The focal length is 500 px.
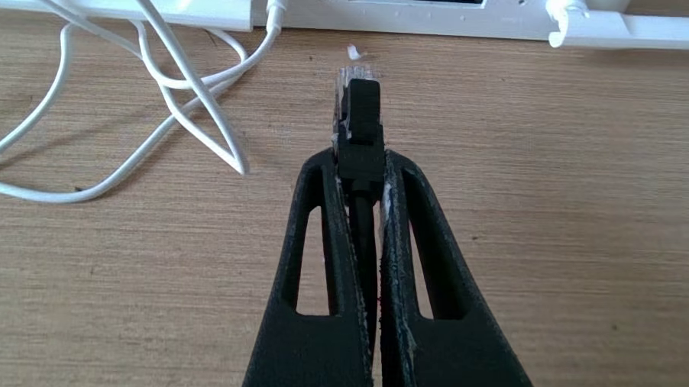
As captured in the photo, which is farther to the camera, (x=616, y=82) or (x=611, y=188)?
(x=616, y=82)

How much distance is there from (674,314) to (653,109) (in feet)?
0.276

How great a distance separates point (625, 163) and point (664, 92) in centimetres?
4.4

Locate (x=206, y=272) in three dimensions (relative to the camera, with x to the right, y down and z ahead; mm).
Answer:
(-42, 24, 149)

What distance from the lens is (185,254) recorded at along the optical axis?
151mm

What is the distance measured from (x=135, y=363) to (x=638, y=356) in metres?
0.145

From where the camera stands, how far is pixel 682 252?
0.171 m

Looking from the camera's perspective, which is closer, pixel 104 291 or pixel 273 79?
pixel 104 291

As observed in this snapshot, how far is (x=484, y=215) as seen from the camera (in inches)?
6.75

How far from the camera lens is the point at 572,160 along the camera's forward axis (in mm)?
184

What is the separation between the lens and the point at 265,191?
16.6 centimetres

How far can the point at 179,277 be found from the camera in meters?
0.147

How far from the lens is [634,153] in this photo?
18.9cm

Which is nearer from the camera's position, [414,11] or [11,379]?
[11,379]

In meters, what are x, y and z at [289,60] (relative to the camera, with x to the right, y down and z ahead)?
(-0.022, -0.054, 0.201)

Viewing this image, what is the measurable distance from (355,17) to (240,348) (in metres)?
0.141

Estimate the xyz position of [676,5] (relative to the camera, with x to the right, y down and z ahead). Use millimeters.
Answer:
(157, -89, 239)

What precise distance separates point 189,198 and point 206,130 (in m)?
0.029

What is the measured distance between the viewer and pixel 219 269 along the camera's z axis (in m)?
0.150

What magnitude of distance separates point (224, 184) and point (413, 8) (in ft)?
0.353

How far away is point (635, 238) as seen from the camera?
6.78 inches

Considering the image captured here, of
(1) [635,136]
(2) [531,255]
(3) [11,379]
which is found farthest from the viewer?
(1) [635,136]

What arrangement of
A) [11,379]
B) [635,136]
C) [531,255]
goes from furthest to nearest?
[635,136], [531,255], [11,379]
